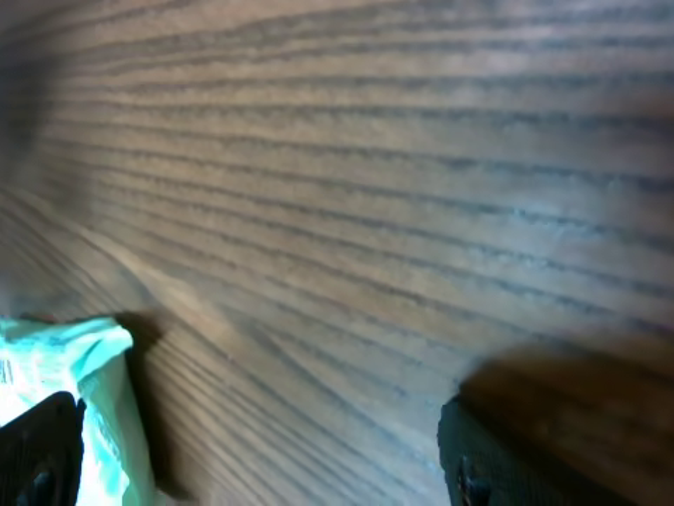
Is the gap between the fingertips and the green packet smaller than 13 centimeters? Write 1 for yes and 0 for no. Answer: 1
